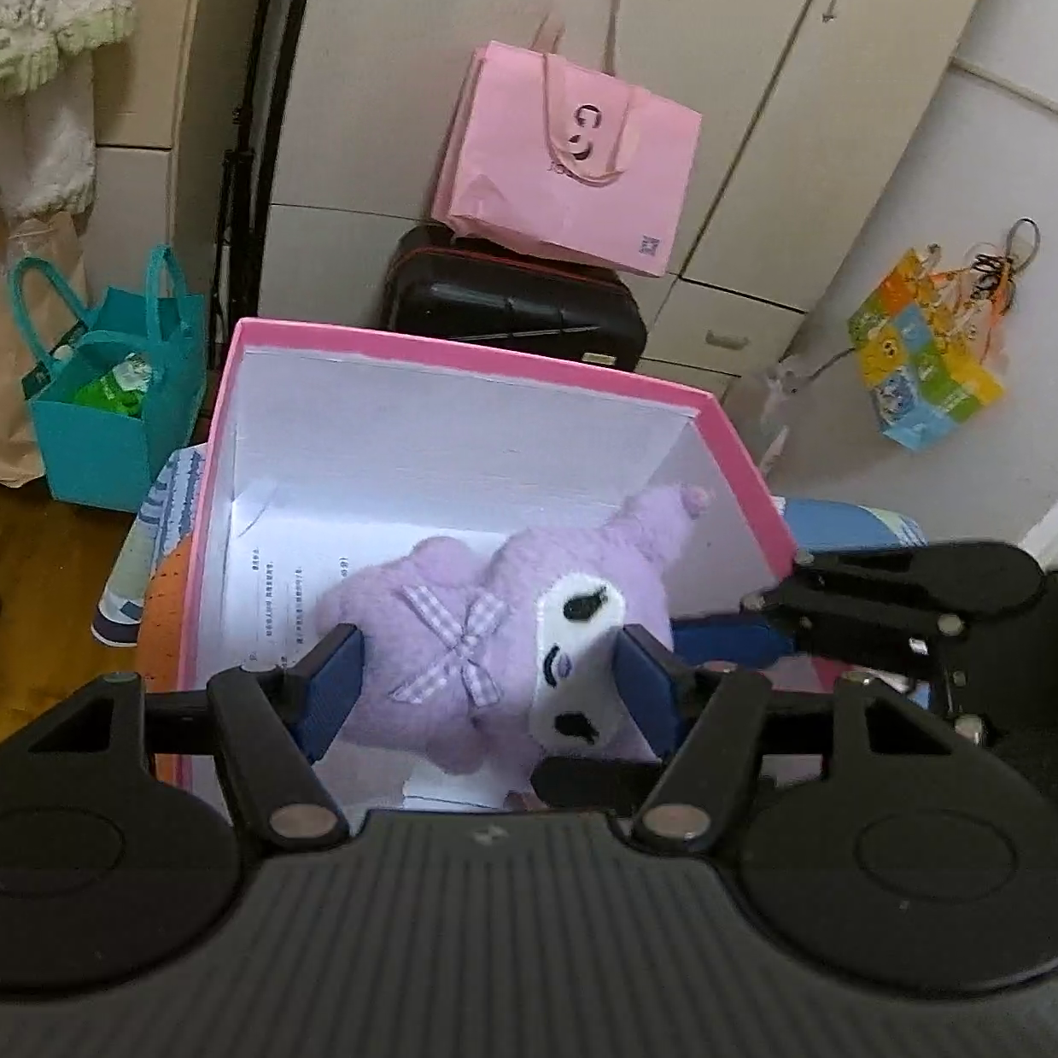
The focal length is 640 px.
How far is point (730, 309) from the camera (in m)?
1.135
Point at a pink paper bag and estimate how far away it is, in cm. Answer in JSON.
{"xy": [564, 166], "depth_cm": 75.1}
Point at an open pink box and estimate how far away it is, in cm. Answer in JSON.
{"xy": [478, 363], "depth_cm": 24.6}
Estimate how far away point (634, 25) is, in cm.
70.1
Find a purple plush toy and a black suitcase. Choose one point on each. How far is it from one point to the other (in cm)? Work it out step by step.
Purple plush toy: pixel (478, 645), depth ≈ 15.0 cm
Black suitcase: pixel (512, 303), depth ≈ 79.7 cm
Gap in the image plane ≈ 27.8 cm
Depth gap = 79.7 − 15.0 = 64.7 cm
Distance = √(gap in the image plane² + depth gap²) = √(27.8² + 64.7²) = 70.4 cm
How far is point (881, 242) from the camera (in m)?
0.983
